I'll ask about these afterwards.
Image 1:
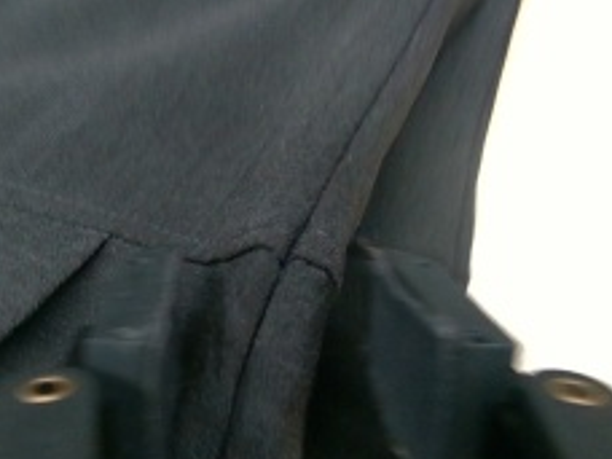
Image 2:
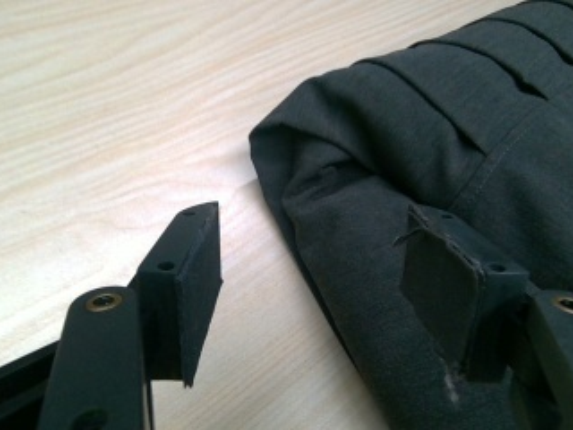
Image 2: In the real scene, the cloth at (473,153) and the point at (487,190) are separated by 2 cm, point to point.
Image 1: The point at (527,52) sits 18 cm from the camera.
